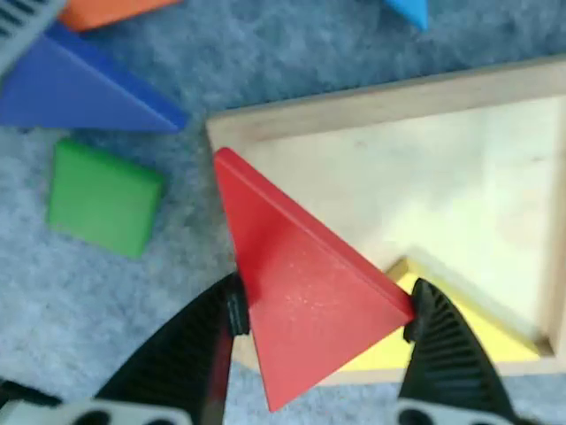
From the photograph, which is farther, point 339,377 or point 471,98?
point 339,377

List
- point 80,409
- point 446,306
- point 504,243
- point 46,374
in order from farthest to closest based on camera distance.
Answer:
1. point 46,374
2. point 504,243
3. point 446,306
4. point 80,409

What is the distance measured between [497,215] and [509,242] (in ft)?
0.039

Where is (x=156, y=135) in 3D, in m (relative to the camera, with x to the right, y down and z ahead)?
(-0.046, -0.026, 0.135)

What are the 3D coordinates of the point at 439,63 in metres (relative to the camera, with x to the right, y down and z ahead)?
(0.043, -0.044, 0.117)

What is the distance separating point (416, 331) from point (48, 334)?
168mm

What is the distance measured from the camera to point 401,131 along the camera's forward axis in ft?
0.411

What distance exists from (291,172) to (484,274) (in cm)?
8.0

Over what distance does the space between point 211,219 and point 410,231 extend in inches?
2.85

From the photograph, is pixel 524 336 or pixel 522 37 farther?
pixel 524 336

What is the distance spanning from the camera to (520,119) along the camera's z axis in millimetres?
121

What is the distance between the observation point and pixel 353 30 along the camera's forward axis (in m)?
0.115

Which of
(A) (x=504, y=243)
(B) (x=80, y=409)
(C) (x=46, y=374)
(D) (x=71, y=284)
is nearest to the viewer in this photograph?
(B) (x=80, y=409)

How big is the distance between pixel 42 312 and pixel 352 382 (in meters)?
0.139

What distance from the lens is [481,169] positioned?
0.422 feet

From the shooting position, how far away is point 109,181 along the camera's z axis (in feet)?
0.438

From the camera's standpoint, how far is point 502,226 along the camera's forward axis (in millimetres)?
137

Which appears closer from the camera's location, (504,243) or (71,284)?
(504,243)

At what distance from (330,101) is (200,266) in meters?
0.084

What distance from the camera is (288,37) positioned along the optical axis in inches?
4.63

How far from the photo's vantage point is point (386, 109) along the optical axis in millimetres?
116

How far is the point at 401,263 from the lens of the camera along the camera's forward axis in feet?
0.479

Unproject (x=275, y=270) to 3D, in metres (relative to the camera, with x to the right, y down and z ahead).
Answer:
(-0.005, 0.016, 0.108)
